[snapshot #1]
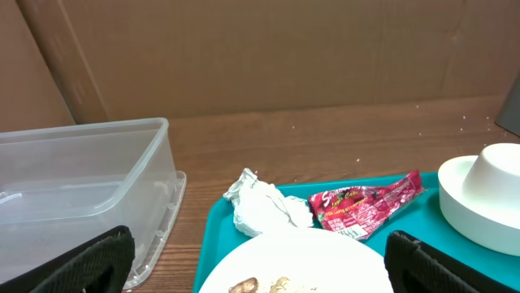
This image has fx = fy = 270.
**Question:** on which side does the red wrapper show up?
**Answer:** Right.

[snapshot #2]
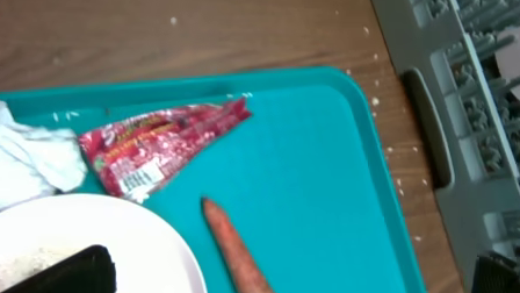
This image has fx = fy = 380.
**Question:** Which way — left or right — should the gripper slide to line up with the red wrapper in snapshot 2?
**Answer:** Left.

